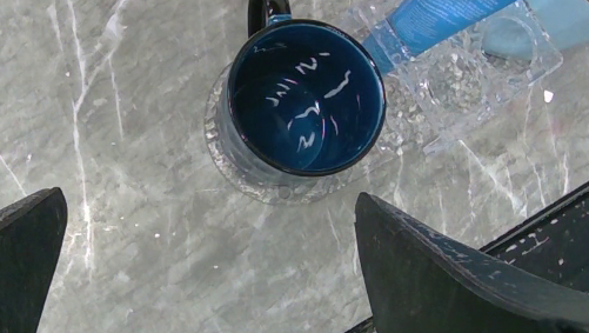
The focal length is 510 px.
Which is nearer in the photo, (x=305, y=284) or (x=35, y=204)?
(x=35, y=204)

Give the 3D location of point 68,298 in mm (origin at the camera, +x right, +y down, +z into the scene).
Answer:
(-144, 84, 312)

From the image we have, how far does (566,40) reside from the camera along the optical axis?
1.138 ft

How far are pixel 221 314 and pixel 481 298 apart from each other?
0.278 m

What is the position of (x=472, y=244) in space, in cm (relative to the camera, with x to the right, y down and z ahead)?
(12.8, 5.6, 39.4)

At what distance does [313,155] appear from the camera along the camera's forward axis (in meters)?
0.352

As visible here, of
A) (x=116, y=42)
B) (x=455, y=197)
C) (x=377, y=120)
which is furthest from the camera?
(x=455, y=197)

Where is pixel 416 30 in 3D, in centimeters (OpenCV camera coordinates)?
(6.9, -7.8, 29.8)

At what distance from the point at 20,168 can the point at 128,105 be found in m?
0.082

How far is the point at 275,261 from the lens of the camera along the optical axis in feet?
1.154

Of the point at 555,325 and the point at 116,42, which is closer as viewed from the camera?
the point at 555,325

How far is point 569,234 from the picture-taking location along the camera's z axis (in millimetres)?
415

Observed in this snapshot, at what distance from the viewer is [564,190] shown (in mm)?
421

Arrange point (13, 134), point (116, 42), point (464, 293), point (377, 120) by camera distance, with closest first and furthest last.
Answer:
point (464, 293) → point (377, 120) → point (13, 134) → point (116, 42)

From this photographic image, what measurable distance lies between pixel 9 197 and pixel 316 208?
0.207 m

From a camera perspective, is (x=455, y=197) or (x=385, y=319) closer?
(x=385, y=319)

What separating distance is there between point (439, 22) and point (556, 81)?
19.7 centimetres

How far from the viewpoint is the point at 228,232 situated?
34.5 cm

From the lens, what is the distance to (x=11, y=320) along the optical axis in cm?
10.9

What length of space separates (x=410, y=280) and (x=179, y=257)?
25.0 centimetres

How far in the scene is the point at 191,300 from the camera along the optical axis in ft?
1.092

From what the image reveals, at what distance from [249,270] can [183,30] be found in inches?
6.90

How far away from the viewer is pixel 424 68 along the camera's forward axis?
1.288 ft
